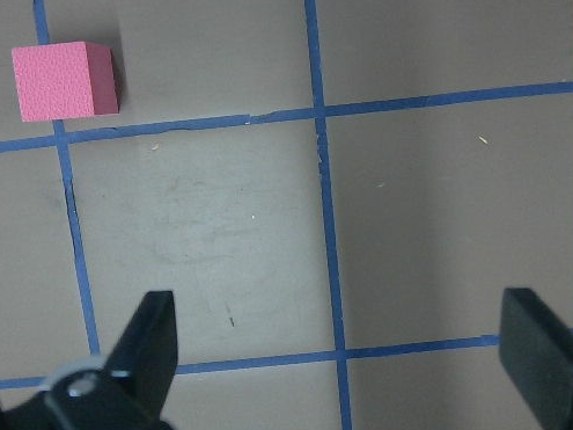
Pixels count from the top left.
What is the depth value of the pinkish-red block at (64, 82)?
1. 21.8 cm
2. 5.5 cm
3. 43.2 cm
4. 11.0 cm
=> 3
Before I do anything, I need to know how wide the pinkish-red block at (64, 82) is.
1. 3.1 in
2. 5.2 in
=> 1
